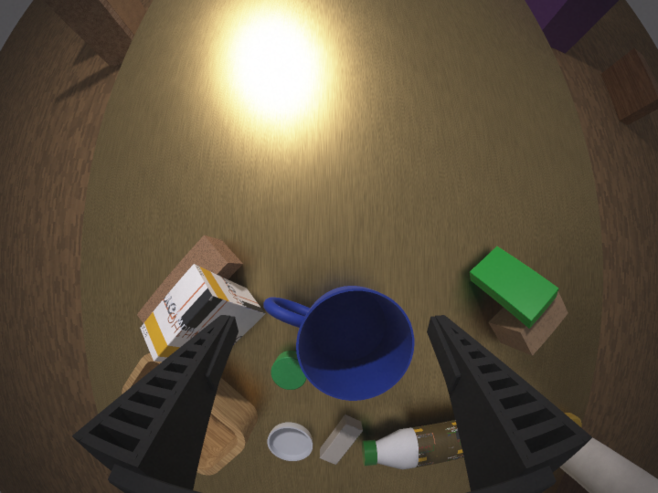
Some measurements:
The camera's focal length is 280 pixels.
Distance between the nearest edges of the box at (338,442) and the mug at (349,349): 6.3 centimetres
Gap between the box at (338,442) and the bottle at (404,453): 0.8 centimetres
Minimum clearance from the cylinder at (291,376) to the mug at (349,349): 1.6 centimetres
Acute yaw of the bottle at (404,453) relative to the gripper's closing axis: 2 degrees
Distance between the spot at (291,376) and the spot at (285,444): 10.2 centimetres
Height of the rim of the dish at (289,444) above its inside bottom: 0.9 centimetres
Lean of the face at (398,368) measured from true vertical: 1 degree
